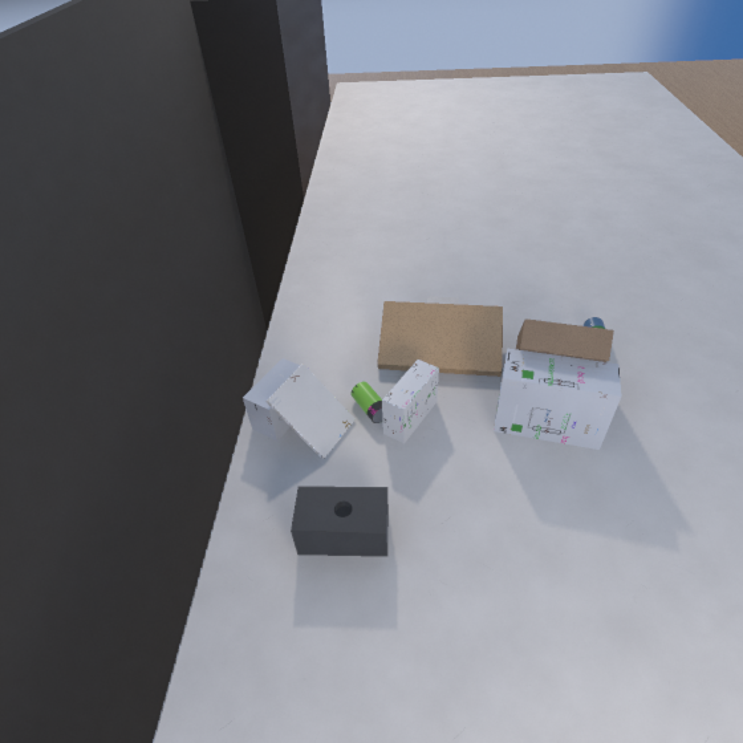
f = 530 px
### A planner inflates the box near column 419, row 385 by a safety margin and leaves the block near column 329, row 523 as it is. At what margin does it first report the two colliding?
9 cm

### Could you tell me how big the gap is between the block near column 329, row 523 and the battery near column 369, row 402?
11 cm

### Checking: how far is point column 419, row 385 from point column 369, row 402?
7 cm

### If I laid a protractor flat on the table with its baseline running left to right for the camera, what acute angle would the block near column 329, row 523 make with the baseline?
2°

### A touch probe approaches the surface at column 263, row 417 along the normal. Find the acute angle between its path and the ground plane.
0°

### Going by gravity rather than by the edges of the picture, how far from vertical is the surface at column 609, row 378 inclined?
90°

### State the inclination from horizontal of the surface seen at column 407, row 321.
24°

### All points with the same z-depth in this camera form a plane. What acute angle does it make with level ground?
46°

